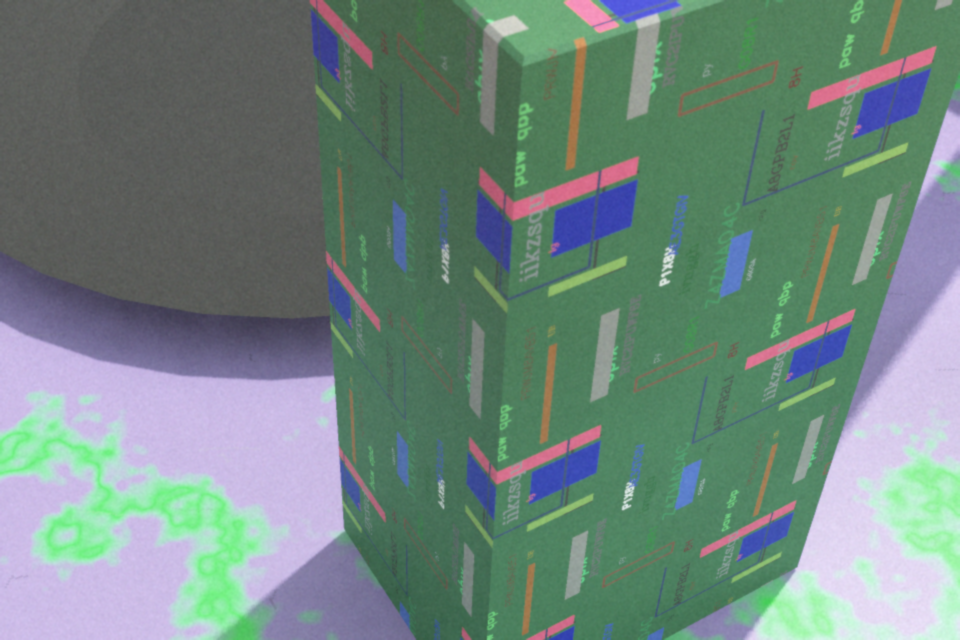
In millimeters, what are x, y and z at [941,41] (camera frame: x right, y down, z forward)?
(74, -45, 224)

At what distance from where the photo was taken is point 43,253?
37.9 centimetres

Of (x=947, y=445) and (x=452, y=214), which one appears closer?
(x=452, y=214)

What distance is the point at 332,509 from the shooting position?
1.119 ft

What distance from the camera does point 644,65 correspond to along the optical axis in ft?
0.621

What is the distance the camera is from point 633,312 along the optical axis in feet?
0.741

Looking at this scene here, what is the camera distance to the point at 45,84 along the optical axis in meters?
0.451

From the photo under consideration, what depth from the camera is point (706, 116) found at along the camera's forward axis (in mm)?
204

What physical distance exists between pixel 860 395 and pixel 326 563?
0.493 ft

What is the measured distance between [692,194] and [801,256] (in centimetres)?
3.8

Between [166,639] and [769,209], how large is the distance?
17.2 cm

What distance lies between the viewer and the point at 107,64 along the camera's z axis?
1.524 ft

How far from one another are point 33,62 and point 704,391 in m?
0.293

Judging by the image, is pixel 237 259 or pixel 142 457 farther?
pixel 237 259

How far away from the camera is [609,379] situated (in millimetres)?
235

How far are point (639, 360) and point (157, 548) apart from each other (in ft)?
0.488

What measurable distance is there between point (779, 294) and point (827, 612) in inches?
4.32

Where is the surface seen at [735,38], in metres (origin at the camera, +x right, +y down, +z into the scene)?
(0.036, -0.040, 0.196)

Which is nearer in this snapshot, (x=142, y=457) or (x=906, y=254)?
(x=142, y=457)

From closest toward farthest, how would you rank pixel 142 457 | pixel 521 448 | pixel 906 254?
pixel 521 448
pixel 142 457
pixel 906 254

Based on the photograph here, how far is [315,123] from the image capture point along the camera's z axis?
445mm

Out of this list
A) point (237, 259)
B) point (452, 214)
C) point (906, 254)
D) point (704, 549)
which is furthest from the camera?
point (906, 254)

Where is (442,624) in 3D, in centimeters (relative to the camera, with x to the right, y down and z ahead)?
(-0.8, 6.4, 29.3)
